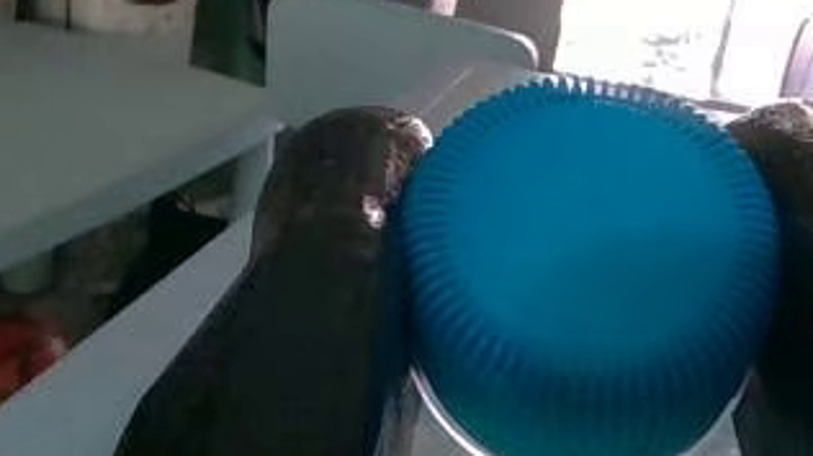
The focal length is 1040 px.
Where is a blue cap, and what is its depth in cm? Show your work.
Position in the image: (590, 230)
Edges: (412, 280), (775, 280)
Span in the image = 775 - 412 = 363 px
True span ~ 2.7 cm
Distance = focal length * true span / span in the image = 1040 * 2.7 / 363 = 7.7 cm
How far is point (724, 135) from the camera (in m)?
0.082
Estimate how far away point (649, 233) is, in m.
0.076
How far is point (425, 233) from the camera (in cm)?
7.9
